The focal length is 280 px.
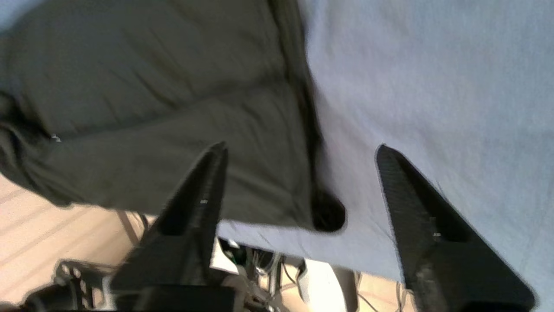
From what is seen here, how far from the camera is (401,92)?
0.214 m

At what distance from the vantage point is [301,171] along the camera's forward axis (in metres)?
0.251

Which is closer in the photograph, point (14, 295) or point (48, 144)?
point (48, 144)

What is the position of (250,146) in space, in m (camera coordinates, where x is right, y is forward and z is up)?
(-0.030, 0.285, 0.010)

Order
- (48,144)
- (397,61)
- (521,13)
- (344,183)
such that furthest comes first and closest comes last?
(48,144) > (344,183) > (397,61) > (521,13)

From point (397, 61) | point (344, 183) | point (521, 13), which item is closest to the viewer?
point (521, 13)

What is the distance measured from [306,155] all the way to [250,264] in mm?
781

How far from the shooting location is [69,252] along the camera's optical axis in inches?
50.09

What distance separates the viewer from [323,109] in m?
0.247

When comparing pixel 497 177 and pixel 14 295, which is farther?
pixel 14 295

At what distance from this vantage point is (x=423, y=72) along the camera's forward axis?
0.659 feet

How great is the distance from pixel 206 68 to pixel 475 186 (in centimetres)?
25.2

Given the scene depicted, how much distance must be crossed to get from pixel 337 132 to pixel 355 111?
0.025 meters

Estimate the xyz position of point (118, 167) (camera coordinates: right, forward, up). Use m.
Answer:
(-0.233, 0.405, -0.017)

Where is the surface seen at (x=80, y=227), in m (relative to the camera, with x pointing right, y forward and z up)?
(-0.935, 1.312, -0.334)

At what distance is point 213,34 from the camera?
0.251 m

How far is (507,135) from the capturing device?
19.4 cm

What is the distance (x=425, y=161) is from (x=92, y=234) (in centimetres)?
157.4

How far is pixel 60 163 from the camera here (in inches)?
18.08

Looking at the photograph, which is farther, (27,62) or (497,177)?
(27,62)

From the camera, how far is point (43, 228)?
118.0 cm

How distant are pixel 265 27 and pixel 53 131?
405mm

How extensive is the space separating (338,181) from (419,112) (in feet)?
0.312
